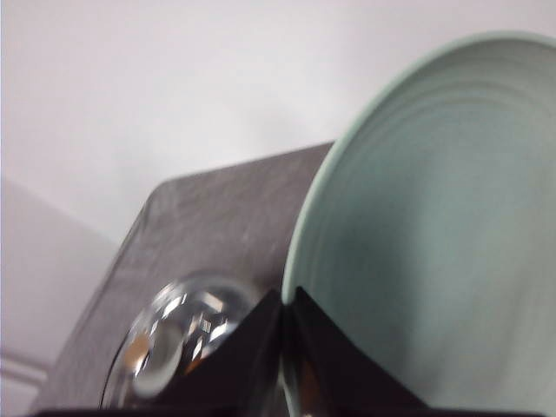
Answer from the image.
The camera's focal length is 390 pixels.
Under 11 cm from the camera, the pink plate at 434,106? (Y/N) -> Not visible
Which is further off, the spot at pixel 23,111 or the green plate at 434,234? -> The spot at pixel 23,111
